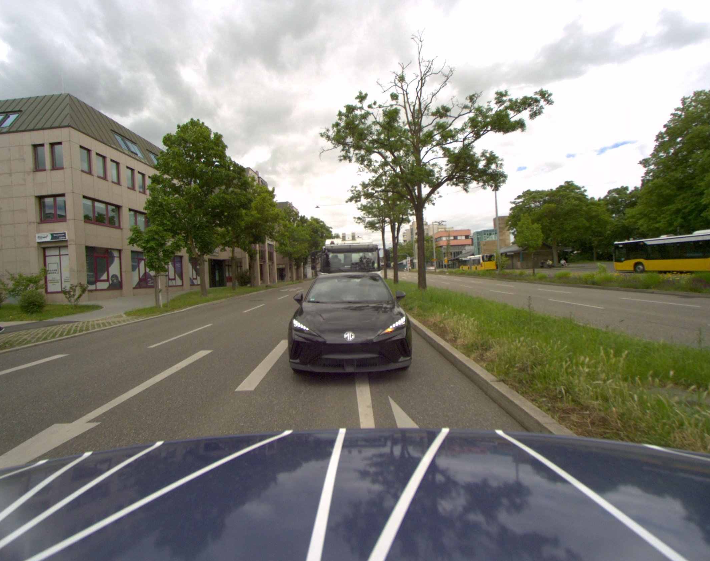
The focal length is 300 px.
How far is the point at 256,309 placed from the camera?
1443 centimetres

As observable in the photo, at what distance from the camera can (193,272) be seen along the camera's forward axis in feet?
103

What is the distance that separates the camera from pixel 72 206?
18.3 meters

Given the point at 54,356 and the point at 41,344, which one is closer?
the point at 54,356

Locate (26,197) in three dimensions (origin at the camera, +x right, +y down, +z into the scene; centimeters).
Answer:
(-2095, -528, 1847)

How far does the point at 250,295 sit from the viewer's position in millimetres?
22023

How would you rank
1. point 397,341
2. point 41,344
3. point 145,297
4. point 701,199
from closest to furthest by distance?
point 397,341, point 41,344, point 145,297, point 701,199

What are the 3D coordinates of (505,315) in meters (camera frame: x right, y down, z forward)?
(4.04, 0.94, 8.44)

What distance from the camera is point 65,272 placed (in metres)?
18.9

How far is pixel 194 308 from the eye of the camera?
14598mm

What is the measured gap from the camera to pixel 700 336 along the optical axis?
6.81 metres

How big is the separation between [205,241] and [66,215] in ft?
44.2

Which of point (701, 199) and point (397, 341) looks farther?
point (701, 199)

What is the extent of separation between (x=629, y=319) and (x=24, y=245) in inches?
1207

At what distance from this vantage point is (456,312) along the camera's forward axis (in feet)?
27.5

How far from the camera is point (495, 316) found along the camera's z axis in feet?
27.9

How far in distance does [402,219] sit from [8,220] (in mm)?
25920

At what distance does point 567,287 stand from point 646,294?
5813 mm

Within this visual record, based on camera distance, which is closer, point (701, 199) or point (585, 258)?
point (701, 199)

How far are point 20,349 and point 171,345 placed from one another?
385 cm

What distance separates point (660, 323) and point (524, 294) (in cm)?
899

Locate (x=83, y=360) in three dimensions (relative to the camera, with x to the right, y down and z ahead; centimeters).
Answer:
(-567, 166, 614)

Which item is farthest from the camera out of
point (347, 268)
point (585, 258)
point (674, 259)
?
point (585, 258)
